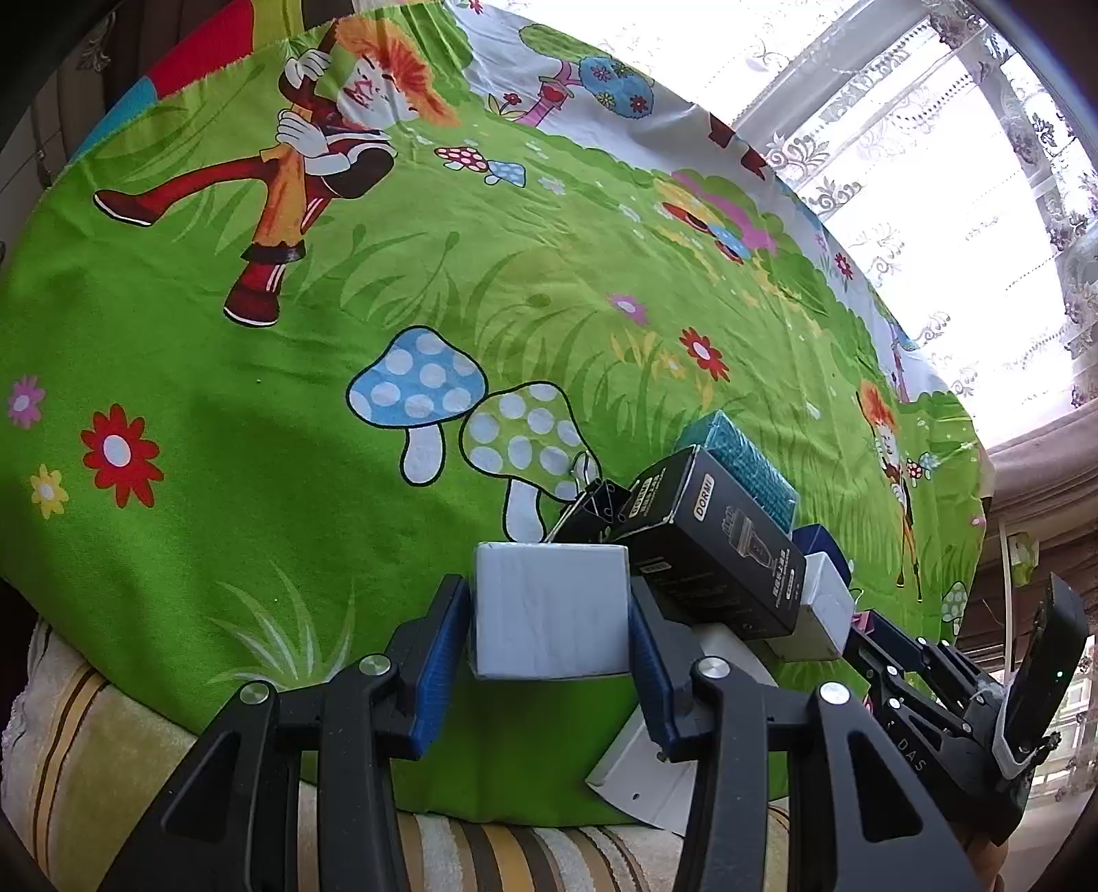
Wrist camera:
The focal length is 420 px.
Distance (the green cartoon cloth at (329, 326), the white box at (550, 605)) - 130 mm
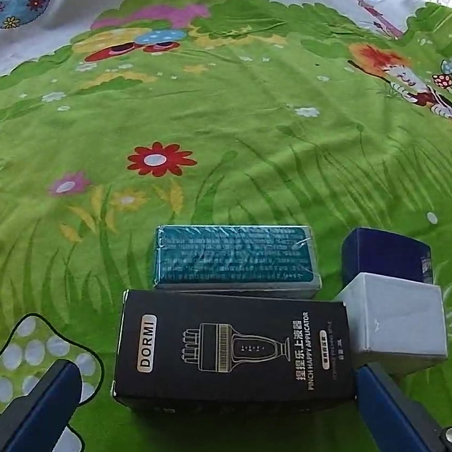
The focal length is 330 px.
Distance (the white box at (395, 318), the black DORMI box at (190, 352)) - 81 mm
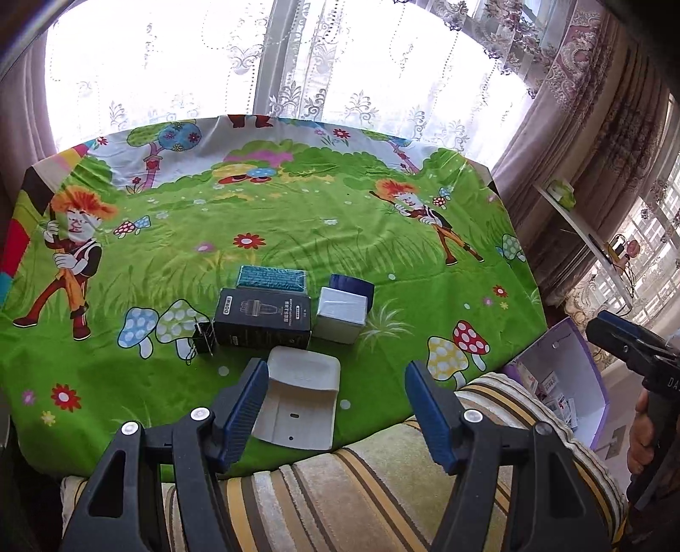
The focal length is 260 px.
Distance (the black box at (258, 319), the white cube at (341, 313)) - 73 mm
